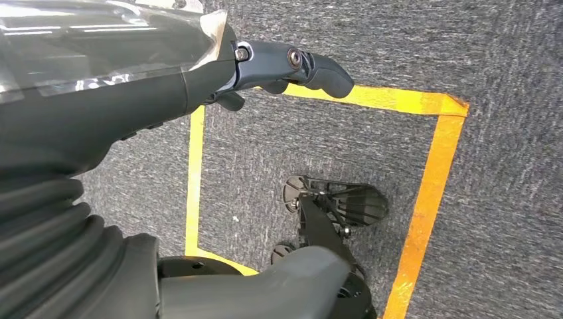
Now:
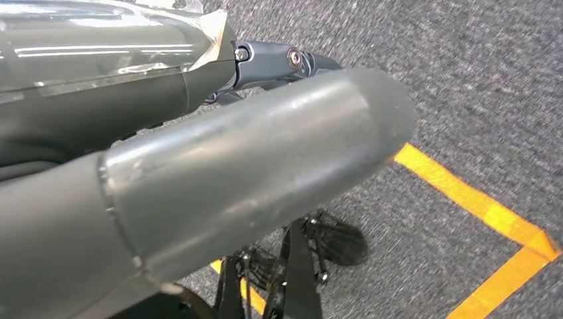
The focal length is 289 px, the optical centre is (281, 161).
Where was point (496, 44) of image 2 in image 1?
out of view
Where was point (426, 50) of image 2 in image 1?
out of view
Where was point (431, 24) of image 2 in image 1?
out of view
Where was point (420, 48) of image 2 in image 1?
out of view
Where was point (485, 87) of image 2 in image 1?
out of view
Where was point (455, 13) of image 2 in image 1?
out of view
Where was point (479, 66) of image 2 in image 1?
out of view
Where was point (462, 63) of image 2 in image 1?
out of view
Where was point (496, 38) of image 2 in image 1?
out of view
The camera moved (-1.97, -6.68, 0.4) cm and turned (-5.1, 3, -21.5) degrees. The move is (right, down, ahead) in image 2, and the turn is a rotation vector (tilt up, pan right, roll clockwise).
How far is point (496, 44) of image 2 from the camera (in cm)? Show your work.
In image 1: out of view, so can't triangulate
Estimated depth ≈ 34.0 cm
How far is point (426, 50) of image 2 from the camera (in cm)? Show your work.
In image 1: out of view, so can't triangulate
Estimated depth ≈ 37.1 cm
